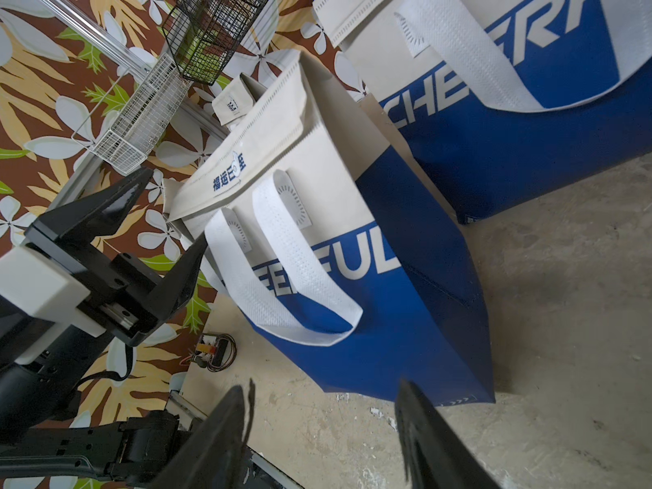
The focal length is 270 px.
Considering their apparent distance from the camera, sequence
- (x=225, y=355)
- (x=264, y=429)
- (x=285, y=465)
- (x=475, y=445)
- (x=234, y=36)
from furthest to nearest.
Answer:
(x=234, y=36) > (x=225, y=355) > (x=264, y=429) > (x=285, y=465) > (x=475, y=445)

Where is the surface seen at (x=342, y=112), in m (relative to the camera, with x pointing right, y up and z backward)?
(0.009, 0.068, -0.152)

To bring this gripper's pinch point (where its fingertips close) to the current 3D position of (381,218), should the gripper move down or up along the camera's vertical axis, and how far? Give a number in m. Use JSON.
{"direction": "up", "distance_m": 0.063}

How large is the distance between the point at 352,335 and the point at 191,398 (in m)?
0.630

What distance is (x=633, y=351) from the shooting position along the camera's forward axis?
20.0 cm

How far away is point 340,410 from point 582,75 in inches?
14.72

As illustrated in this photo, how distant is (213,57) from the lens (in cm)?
69.8

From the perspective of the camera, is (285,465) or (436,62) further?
(285,465)

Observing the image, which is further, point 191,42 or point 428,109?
point 191,42

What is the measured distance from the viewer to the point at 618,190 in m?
0.245

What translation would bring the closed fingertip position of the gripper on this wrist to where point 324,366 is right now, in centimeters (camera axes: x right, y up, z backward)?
(0.0, -4.1, -12.6)

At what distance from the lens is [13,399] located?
203 mm

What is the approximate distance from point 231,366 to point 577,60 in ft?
2.101

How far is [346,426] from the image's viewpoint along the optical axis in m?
0.332

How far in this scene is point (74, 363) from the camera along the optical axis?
0.702 ft

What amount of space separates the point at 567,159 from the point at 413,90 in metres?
0.145

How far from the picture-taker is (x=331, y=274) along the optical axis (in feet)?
0.527

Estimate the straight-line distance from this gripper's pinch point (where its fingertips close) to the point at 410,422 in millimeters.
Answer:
29

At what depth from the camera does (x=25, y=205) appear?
0.582 metres

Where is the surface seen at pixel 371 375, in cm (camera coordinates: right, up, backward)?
(3.4, -9.2, -20.8)

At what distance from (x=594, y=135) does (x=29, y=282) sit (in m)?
0.376

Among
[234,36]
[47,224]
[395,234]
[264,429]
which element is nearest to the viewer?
[395,234]

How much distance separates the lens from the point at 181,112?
85.9 centimetres

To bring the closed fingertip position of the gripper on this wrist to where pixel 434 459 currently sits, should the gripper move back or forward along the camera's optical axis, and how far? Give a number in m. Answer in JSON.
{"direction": "back", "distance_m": 0.028}

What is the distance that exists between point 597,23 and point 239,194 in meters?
0.240

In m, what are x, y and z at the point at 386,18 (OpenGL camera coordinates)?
(0.043, 0.150, -0.196)
